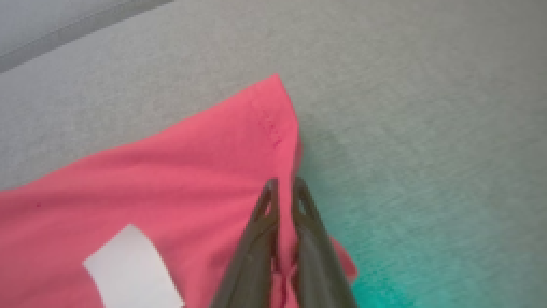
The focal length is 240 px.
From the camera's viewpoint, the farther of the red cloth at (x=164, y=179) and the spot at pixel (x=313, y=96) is the spot at pixel (x=313, y=96).
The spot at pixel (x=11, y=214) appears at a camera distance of 121 millimeters.
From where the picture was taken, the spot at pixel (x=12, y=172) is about 149 millimeters away.
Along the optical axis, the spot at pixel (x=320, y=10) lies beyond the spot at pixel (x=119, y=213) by 80 millimeters.
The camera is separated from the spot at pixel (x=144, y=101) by 164 millimeters.
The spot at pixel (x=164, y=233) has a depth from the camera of 108 millimeters.
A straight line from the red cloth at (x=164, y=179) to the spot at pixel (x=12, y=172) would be 116 millimeters long.
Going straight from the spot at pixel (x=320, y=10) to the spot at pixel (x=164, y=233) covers 198 millimeters.
